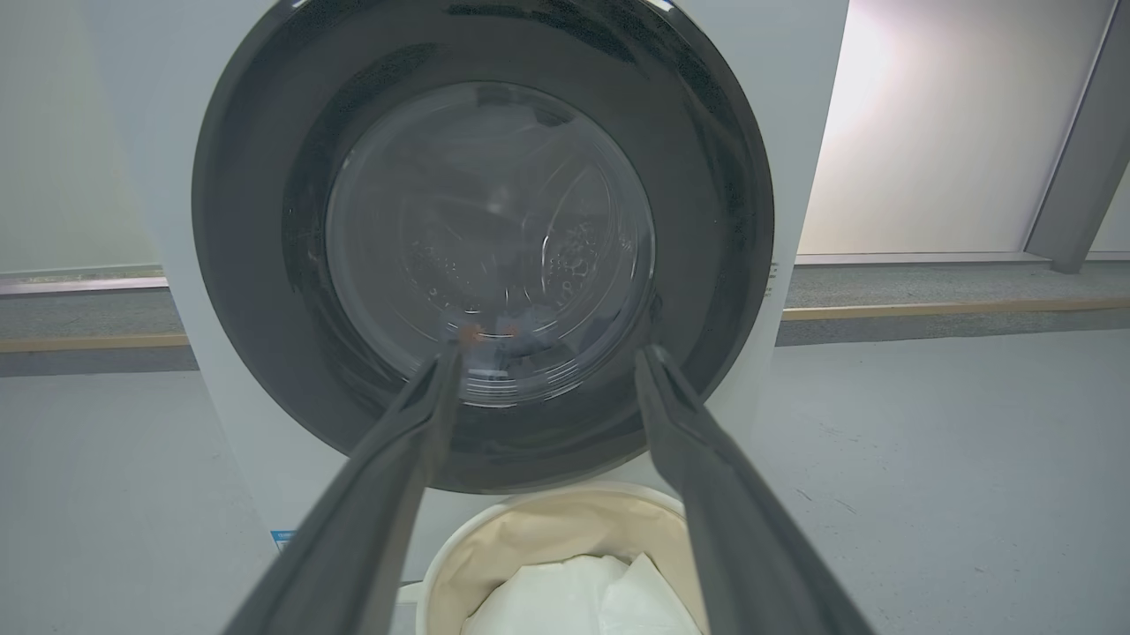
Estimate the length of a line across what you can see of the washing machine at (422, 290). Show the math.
True size ~ 58.6 cm
Opposite edges: (171, 290), (786, 290)
Size in the image = 786 - 171 = 615 px
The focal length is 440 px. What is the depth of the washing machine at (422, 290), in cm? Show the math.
Depth = focal length * true size / size in the image = 440 * 58.6 / 615 = 41.9 cm
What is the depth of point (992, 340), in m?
1.197
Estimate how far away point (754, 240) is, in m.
0.377
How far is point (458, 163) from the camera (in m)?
0.382
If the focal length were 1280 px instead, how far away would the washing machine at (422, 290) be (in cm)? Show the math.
Depth = focal length * true size / size in the image = 1280 * 58.6 / 615 = 122.0 cm
